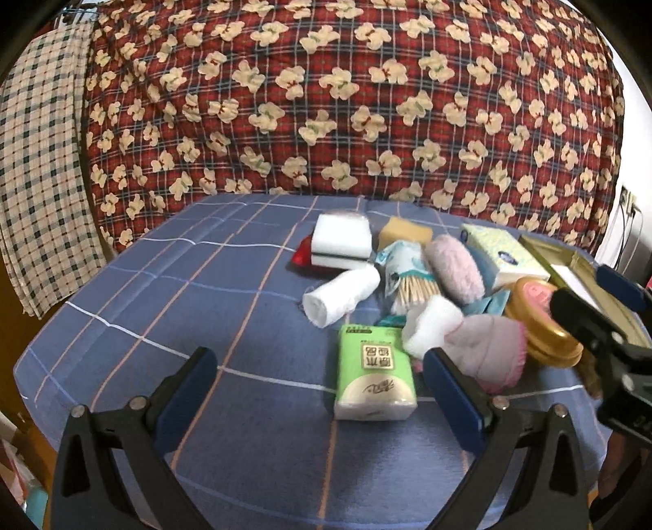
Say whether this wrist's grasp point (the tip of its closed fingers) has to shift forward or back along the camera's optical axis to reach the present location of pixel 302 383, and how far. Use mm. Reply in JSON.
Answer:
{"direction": "forward", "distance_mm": 33}

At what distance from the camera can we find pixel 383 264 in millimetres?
248

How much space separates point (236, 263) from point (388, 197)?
0.379m

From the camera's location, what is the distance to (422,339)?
0.148 meters

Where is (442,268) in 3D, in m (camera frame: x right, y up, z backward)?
(0.118, 0.010, -0.217)

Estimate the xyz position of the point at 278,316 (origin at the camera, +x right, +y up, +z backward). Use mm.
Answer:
(-36, -34, -218)

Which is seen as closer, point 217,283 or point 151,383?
point 151,383

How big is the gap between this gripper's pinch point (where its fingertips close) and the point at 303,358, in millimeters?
58

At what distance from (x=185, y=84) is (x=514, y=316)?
700 millimetres

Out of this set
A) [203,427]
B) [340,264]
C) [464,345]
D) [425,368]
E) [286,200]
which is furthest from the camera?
[286,200]

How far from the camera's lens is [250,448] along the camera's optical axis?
4.74 inches

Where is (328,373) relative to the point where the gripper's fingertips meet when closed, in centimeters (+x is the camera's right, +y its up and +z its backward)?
(0.7, -3.3, -4.1)

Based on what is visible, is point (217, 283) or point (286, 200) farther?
point (286, 200)

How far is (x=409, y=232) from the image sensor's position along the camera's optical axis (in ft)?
0.968

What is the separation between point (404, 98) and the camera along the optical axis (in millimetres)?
371

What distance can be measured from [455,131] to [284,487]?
598mm

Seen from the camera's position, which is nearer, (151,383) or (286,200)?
(151,383)

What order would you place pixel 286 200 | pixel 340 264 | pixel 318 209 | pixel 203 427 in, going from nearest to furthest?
pixel 203 427, pixel 340 264, pixel 318 209, pixel 286 200

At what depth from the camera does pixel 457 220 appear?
465mm

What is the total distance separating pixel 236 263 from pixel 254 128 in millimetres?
334

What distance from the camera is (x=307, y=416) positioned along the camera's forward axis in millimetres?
142

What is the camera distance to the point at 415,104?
37.4cm

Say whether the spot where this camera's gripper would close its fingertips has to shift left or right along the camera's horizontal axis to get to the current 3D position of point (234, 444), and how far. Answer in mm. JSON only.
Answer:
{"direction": "left", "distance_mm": 51}

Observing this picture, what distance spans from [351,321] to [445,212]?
45.3cm

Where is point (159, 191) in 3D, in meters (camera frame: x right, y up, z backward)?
(-0.447, 0.244, -0.565)

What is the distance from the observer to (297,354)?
0.604 feet

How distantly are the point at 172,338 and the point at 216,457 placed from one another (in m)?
0.113
